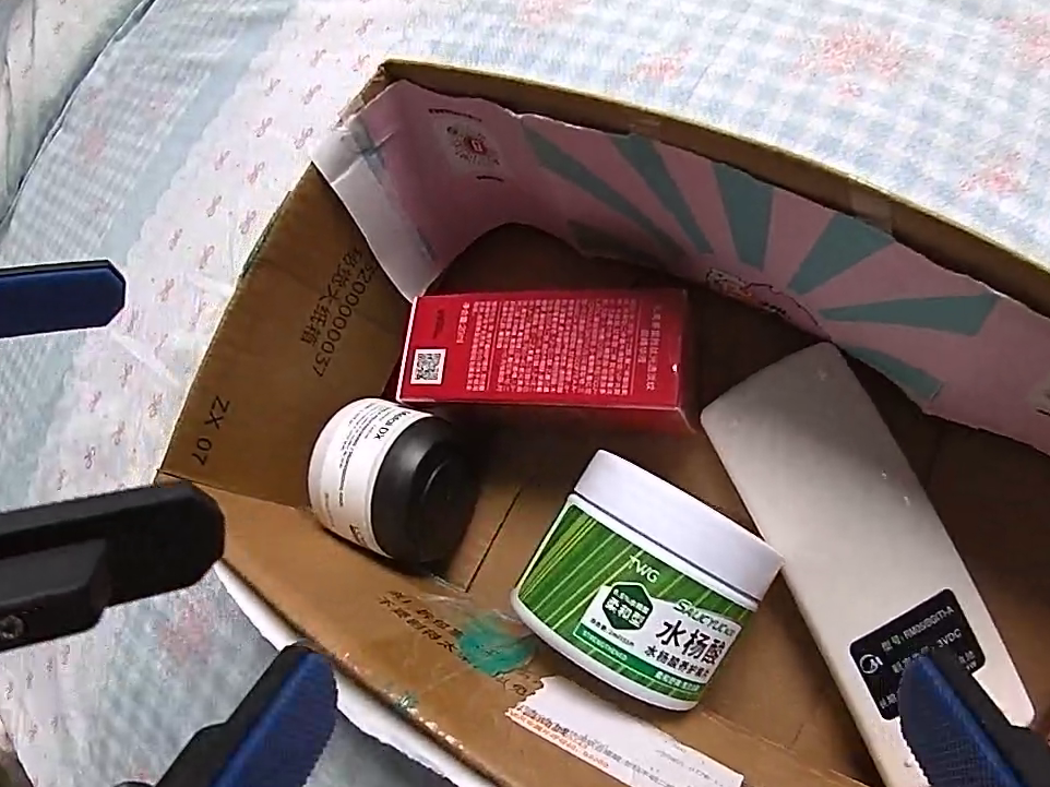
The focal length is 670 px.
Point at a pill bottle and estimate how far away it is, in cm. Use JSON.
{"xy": [390, 470], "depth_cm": 21.0}
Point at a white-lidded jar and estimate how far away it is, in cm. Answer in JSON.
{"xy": [644, 584], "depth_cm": 17.4}
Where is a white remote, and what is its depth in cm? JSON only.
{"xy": [881, 584], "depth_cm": 19.5}
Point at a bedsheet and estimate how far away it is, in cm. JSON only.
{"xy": [941, 2], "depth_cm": 24.2}
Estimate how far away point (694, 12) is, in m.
0.274
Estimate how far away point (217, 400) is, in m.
0.198
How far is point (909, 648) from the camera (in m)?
0.188
